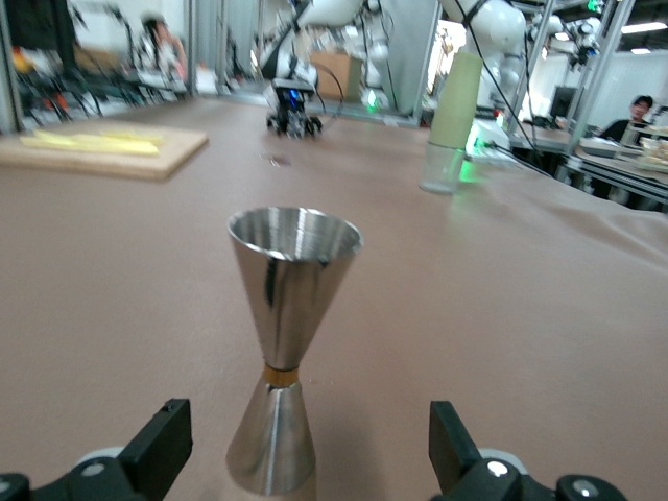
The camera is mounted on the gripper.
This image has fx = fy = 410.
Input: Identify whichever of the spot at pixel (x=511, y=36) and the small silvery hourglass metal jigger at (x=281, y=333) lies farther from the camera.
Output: spot at pixel (x=511, y=36)
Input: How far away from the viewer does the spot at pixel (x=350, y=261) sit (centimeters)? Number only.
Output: 14.6
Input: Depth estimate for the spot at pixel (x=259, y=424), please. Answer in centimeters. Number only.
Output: 18.4
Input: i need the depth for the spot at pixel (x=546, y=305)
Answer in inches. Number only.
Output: 15.1
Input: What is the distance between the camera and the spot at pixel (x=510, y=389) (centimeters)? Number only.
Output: 26.1
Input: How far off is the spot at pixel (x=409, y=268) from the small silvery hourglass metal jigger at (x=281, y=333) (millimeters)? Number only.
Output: 279
